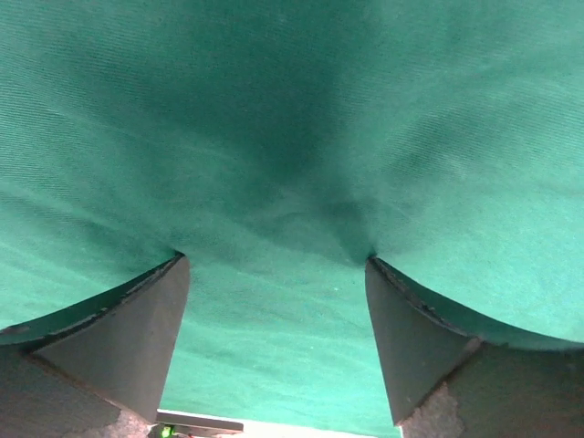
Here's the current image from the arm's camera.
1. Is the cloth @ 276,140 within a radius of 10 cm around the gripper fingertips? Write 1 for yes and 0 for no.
1
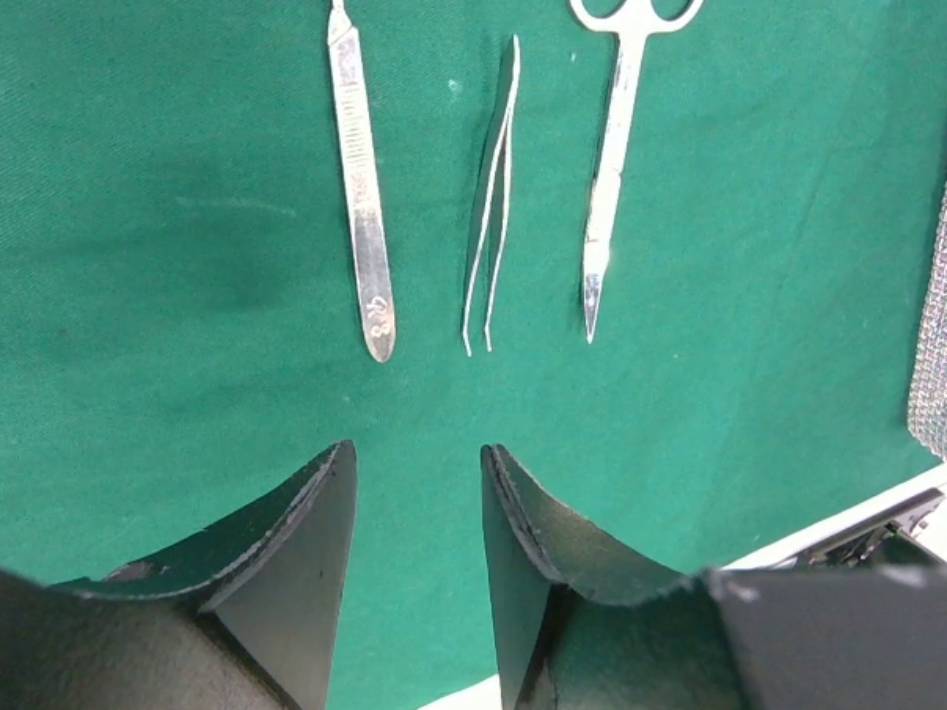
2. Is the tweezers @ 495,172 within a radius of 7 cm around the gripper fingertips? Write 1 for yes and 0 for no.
0
